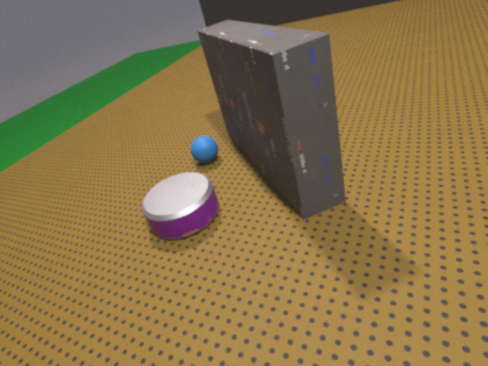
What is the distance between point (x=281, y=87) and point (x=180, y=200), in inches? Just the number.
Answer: 7
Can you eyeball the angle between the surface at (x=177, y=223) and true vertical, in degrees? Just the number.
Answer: 0
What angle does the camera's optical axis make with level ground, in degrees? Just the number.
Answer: 34
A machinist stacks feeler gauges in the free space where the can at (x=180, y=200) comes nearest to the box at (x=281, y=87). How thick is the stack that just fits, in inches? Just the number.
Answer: 3
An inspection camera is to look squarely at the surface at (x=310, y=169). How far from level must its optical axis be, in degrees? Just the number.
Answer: 0
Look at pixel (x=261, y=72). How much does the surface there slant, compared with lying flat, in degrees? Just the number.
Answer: 90
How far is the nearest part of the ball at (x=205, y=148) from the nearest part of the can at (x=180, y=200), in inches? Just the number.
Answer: 2
